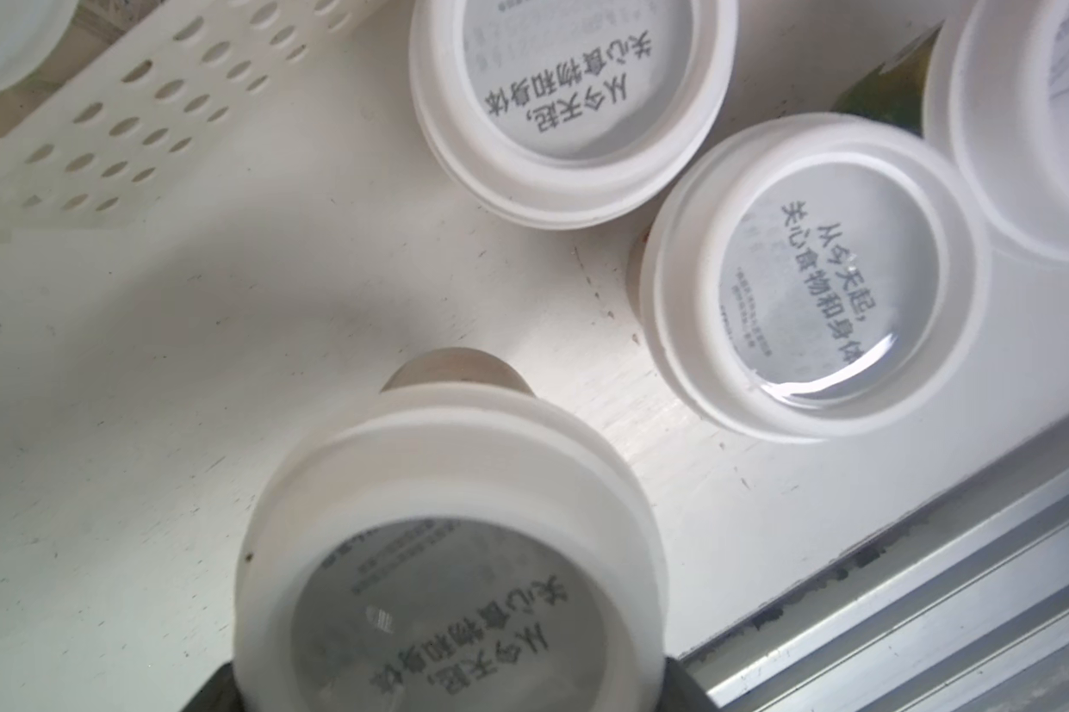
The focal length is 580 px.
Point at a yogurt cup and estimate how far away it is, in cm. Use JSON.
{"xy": [570, 51], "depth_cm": 12.9}
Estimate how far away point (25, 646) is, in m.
0.23
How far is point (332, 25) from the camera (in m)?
0.17
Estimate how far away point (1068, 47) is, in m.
0.12
